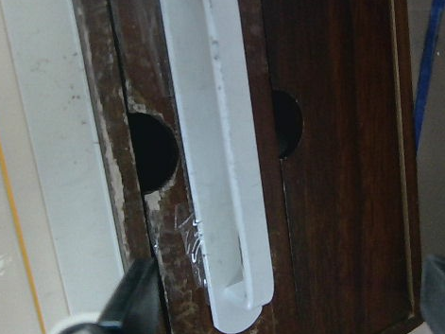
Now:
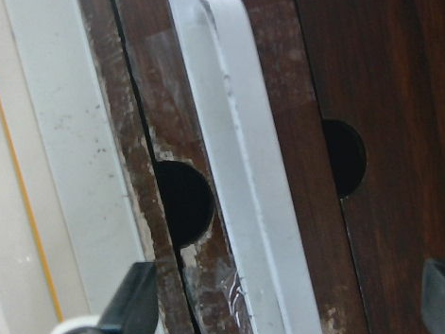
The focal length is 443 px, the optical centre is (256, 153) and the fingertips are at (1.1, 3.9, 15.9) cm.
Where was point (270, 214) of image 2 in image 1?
[241, 165]
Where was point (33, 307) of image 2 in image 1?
out of view
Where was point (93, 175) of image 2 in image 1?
[66, 120]
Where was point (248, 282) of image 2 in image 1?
[205, 225]
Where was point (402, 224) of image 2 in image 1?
[325, 183]
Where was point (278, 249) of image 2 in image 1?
[244, 194]
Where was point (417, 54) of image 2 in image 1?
[347, 43]
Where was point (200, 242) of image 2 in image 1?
[164, 189]
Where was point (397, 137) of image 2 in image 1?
[326, 111]
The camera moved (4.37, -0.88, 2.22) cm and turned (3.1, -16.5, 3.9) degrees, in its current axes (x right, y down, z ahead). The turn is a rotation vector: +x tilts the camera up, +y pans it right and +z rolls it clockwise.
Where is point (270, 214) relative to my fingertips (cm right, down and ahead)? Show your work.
Same point in image 1: (241, 165)
Lens distortion: small
With the camera's turn undone = (241, 165) rotated by (-3.1, 16.5, -3.9) degrees = (373, 187)
Shift in x = 373 - 270 = 103 px
Pixels from centre = 373 - 256 = 117 px
Depth = (focal length · move right - pixels from centre · move ahead) / shift = (443 · 4.37 - 117 · 2.22) / 103 = (1935.91 - 259.74) / 103 = 1676.17 / 103 = 16.3 cm
Right of the camera = (x - centre x) · depth / focal length = (270 - 256) · 16.3 / 443 = 0.5 cm
Down from the camera = (y - centre y) · depth / focal length = (214 - 153) · 16.3 / 443 = 2.2 cm
Offset = (right, down, depth) - fingertips = (0.5, 2.2, 16.3) - (1.1, 3.9, 15.9) = (-0.6, -1.7, 0.4) cm
Between the fingers? maybe
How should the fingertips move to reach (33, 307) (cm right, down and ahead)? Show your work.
Same point in image 1: out of view, so can't triangulate
Estimated depth ≈ 18.2 cm
Right of the camera = (x - centre x) · depth / focal length = (33 - 256) · 18.2 / 443 = -9.2 cm
Down from the camera = (y - centre y) · depth / focal length = (307 - 153) · 18.2 / 443 = 6.3 cm
Offset = (right, down, depth) - fingertips = (-9.2, 6.3, 18.2) - (1.1, 3.9, 15.9) = (-10.3, 2.4, 2.3) cm
Between the fingers? no
